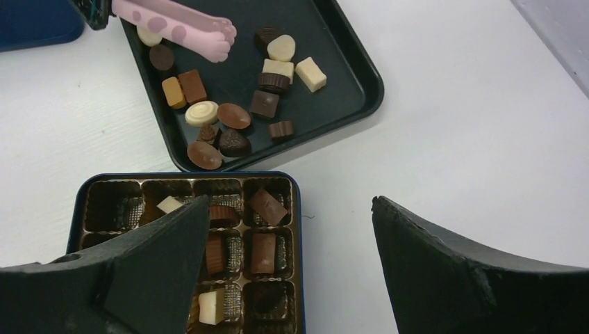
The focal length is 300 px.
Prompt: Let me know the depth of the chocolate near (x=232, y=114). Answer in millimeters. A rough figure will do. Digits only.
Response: 312

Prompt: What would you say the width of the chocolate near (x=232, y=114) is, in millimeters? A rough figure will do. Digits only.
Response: 25

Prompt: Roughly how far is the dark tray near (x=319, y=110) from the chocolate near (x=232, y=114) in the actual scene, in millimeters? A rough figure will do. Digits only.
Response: 98

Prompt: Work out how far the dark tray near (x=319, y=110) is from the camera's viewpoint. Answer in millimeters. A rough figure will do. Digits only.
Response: 339

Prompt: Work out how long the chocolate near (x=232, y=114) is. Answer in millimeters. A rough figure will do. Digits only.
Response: 36

